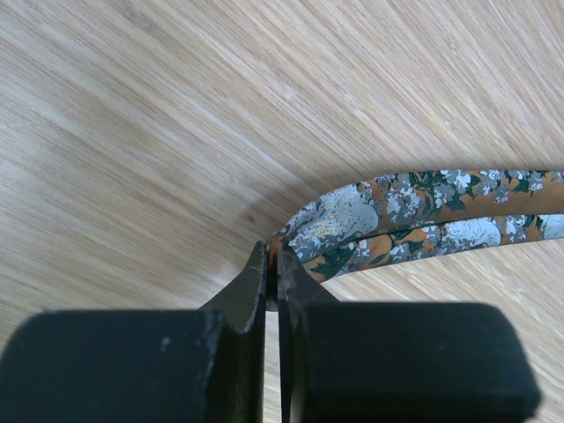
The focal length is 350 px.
Question: Tell me how far into the scene the point at (265, 50) sits, measured from the camera.
a. 13 inches
b. 1 inch
c. 3 inches
d. 6 inches
Answer: d.

Question: Please report the distance between the lens and the point at (182, 61).
a. 6 inches
b. 8 inches
c. 4 inches
d. 12 inches
Answer: a.

Question: How far off is the point at (331, 181) from whoever took this picture?
a. 7 inches
b. 32 inches
c. 15 inches
Answer: a.

Question: What's the range from the camera to the point at (407, 26)?
a. 15 inches
b. 3 inches
c. 2 inches
d. 7 inches
Answer: d.

Question: What's the camera depth reading for the point at (467, 208)?
a. 15 inches
b. 8 inches
Answer: b.

Question: how far away is the point at (58, 407) from the camera in this shot
a. 1 inch
b. 2 inches
Answer: a.

